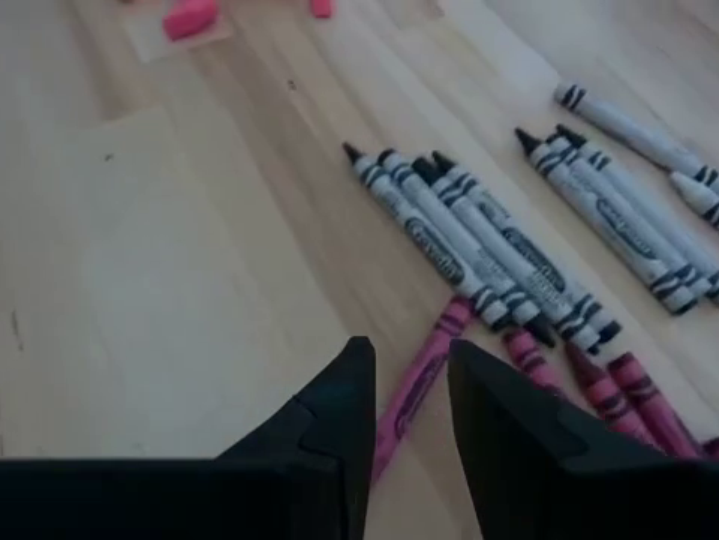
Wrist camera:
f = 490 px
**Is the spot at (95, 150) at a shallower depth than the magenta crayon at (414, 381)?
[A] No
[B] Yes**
[A] No

